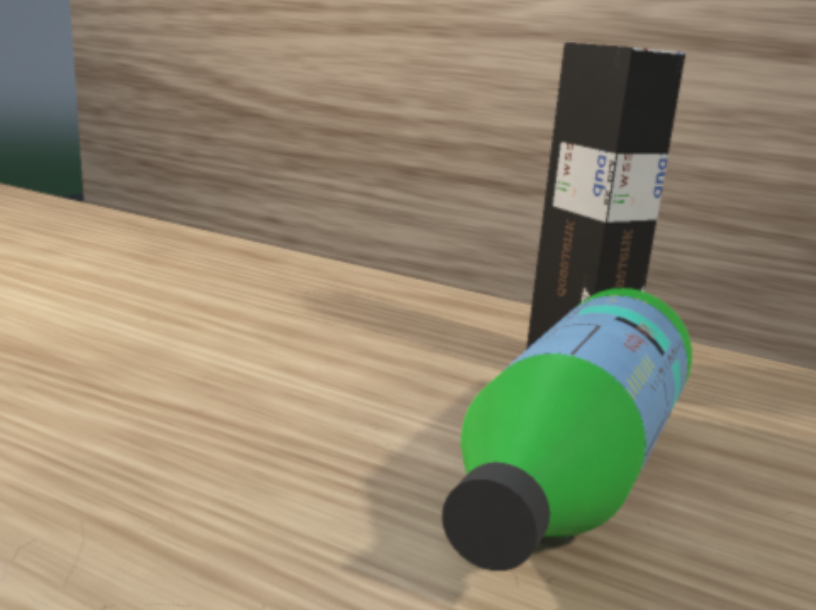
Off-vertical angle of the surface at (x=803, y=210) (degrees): 0 deg
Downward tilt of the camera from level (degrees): 17 deg
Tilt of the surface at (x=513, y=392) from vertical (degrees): 54 deg
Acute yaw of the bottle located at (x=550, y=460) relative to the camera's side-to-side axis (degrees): 64 deg
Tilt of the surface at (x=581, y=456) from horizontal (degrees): 58 deg
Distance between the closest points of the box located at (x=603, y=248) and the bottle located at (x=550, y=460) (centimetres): 2.0 centimetres
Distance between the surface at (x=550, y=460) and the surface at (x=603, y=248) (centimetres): 18.3 centimetres
